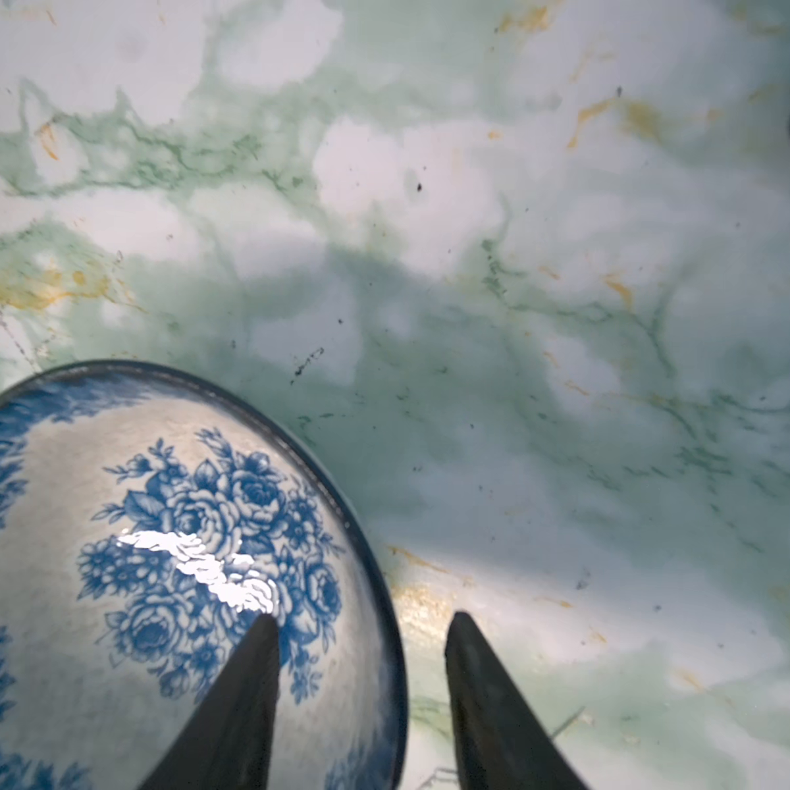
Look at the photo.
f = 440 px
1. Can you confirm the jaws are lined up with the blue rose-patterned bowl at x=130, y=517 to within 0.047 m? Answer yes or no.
no
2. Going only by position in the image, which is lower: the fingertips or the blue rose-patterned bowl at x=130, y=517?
the fingertips
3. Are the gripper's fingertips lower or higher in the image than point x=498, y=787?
higher
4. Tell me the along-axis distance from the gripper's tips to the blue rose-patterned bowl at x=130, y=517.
approx. 4.0 cm
